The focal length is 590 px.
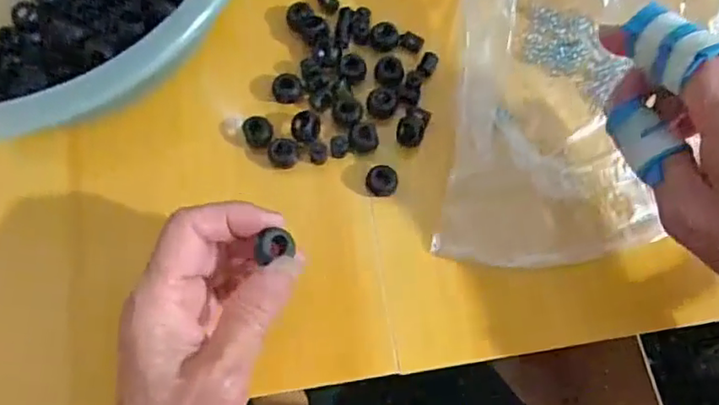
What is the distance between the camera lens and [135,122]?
0.337m

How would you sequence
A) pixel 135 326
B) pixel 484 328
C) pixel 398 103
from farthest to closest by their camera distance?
pixel 398 103 > pixel 484 328 > pixel 135 326

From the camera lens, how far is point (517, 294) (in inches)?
12.24

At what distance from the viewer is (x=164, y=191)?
1.078 feet

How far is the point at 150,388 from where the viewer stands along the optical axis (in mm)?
221

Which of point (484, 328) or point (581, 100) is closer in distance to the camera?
point (484, 328)

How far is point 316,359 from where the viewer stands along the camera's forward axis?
30.3 centimetres

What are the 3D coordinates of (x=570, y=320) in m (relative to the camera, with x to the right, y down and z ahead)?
(0.110, 0.062, 0.306)

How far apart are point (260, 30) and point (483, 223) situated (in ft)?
0.586

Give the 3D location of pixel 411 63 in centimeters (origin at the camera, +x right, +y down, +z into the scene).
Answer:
(3.1, -8.2, 34.6)

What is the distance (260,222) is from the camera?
251 millimetres

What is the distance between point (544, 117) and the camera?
0.343 meters

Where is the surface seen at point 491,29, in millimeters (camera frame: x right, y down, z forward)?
(74, -97, 326)

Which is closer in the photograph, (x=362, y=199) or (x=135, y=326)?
(x=135, y=326)

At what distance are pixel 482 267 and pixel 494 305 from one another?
2.1 cm

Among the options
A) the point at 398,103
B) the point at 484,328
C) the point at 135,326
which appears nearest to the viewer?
the point at 135,326

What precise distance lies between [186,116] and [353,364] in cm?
16.9

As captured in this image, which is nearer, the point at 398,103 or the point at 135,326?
the point at 135,326

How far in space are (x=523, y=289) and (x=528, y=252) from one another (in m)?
0.021

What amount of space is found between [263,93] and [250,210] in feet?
0.404

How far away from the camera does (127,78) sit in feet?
0.880

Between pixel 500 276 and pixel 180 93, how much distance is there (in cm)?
21.0

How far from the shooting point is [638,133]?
268 millimetres
